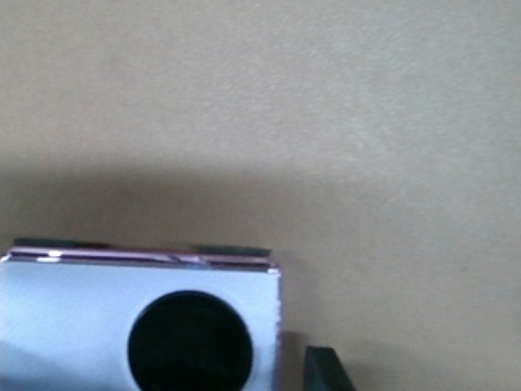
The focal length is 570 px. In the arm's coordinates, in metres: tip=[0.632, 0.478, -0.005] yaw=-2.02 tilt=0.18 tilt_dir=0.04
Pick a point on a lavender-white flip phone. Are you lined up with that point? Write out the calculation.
Lavender-white flip phone: pixel (133, 387)
Where the gripper would land: (140, 359)
Offset right in the image: about 0.001 m
Offset up in the image: about 0.000 m
Image right, in the arm's axes = (cos(yaw), sin(yaw)) = (cos(-2.02), sin(-2.02)) = (-0.434, -0.901)
Image up, in the arm's axes = (-sin(yaw), cos(yaw)) = (0.901, -0.434)
Move = offset right * image right + offset up * image up = 0.001 * (-0.434, -0.901) + 0.000 * (0.901, -0.434) = (0.000, -0.001) m
Target = tip + move = (0.632, 0.478) + (0.000, -0.001) = (0.632, 0.477) m
Distance to move = sqrt(0.000^2 + (-0.001)^2) = 0.001 m
Lined up (within 0.02 m)? 0.001 < 0.02, so yes
